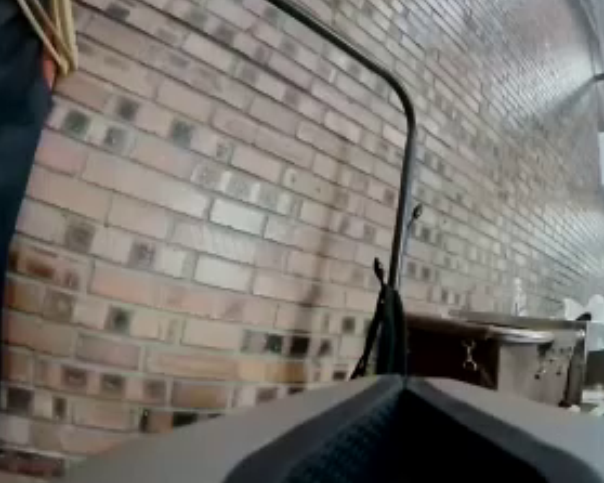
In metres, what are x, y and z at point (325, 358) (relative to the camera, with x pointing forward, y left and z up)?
(0.822, -0.052, -0.297)

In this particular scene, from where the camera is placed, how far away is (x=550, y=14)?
1.96 meters

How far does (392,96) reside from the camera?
944mm

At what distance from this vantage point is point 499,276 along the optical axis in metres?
1.27

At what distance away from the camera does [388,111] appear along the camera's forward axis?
0.94 metres

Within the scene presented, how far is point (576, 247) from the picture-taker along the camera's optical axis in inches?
76.48

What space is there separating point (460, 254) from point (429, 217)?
0.729 ft

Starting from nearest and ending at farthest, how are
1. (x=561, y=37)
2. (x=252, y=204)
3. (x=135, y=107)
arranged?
(x=135, y=107) → (x=252, y=204) → (x=561, y=37)

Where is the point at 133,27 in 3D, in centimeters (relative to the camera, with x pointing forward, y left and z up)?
(59.6, 37.0, 42.0)

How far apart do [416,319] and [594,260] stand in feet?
9.31

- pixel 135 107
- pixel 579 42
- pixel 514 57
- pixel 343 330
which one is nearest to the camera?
pixel 135 107

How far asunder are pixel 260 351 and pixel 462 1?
1.66 metres

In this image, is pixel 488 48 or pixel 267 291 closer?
pixel 267 291

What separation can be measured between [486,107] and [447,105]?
33.3 cm

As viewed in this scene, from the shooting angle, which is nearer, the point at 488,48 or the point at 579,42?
the point at 488,48

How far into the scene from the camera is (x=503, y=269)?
1287mm

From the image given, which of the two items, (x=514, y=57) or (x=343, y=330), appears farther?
(x=514, y=57)

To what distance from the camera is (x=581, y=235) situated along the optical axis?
2.03 m

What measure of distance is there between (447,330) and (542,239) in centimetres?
137.7

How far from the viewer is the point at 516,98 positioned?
4.652 ft

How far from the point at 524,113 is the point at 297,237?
1585 millimetres

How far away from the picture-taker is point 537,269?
1503 millimetres

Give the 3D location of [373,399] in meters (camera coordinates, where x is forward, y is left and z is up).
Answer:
(0.097, -0.020, -0.050)
